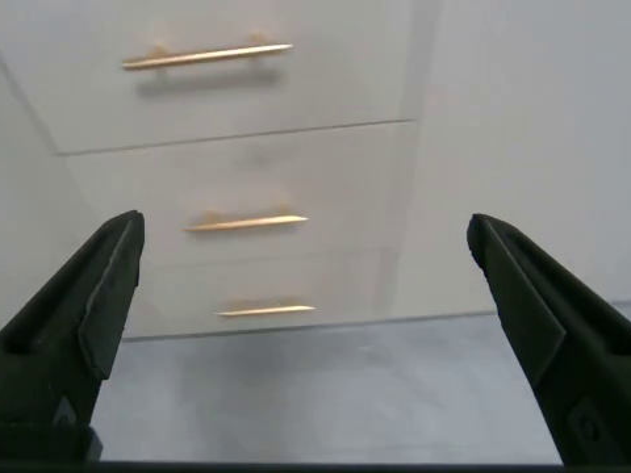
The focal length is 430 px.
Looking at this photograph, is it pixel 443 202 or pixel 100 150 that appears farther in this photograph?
pixel 443 202

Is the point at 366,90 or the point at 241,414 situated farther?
the point at 241,414

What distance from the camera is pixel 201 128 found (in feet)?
1.566

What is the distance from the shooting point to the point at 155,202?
55.5 cm

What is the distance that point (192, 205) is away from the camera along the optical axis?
567mm

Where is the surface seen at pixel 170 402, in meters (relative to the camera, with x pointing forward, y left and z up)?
(0.844, 0.294, -0.336)

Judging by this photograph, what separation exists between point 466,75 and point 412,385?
1.974 ft

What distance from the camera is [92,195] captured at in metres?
0.533

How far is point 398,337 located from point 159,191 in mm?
595

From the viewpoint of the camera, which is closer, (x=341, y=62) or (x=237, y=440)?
(x=341, y=62)

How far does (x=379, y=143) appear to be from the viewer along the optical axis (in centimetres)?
52.6

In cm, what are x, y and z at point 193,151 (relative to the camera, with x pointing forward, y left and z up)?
(50.1, 14.5, 10.1)

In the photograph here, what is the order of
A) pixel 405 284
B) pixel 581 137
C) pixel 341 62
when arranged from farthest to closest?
pixel 405 284, pixel 581 137, pixel 341 62

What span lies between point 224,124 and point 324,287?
37.1 cm

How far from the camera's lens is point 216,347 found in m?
0.916

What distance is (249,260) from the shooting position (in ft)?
2.206

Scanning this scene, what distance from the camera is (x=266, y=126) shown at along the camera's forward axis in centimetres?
48.7

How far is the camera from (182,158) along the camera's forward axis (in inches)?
19.92

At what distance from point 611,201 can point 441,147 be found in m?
0.314

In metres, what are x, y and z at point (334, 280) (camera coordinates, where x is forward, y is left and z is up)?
(0.741, -0.030, -0.075)

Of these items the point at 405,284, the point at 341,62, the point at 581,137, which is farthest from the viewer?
the point at 405,284

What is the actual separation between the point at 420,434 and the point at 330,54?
68.1 centimetres

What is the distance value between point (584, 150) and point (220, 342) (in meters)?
0.732
